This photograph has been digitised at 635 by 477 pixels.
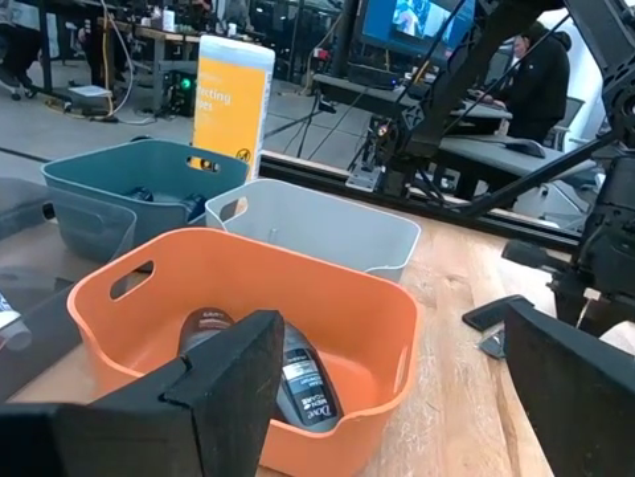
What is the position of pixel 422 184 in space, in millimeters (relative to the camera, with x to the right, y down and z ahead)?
(192, -97, 767)

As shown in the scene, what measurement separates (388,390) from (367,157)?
61.0 centimetres

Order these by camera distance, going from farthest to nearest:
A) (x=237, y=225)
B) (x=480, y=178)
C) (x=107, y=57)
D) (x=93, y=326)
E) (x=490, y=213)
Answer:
1. (x=107, y=57)
2. (x=480, y=178)
3. (x=490, y=213)
4. (x=237, y=225)
5. (x=93, y=326)

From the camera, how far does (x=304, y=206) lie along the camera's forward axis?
1.676 ft

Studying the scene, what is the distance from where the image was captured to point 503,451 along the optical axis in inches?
11.72

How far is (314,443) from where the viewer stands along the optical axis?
22.8cm

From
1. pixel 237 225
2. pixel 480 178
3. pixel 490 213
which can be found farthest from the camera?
pixel 480 178

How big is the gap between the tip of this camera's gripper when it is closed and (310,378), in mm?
193

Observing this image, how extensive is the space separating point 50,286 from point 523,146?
1271 millimetres

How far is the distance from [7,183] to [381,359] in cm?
35.1

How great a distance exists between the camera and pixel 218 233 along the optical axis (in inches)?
13.91

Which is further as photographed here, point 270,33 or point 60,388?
point 270,33

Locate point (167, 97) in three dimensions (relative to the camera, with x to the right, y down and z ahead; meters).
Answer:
(-1.402, -1.325, 4.154)

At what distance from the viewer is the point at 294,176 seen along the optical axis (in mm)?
787

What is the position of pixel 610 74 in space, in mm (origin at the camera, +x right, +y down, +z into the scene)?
(268, -150, 369)

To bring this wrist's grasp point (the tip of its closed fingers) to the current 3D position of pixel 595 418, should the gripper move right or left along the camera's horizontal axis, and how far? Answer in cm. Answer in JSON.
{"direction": "right", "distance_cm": 2.8}

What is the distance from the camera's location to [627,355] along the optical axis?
0.071 m

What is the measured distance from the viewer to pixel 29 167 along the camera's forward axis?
9.053 ft

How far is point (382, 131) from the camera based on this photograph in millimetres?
755

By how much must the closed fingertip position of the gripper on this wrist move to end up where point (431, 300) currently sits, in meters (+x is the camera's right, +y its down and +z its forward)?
(0.113, 0.051, 0.375)

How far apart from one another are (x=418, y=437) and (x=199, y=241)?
223 millimetres

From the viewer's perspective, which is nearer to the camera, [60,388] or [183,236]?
[60,388]

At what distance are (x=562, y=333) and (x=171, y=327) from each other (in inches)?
12.50

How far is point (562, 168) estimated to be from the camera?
67.3 centimetres

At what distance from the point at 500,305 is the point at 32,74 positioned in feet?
15.097

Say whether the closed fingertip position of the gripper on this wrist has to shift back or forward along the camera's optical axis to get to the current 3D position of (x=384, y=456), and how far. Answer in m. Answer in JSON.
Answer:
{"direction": "forward", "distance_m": 0.173}
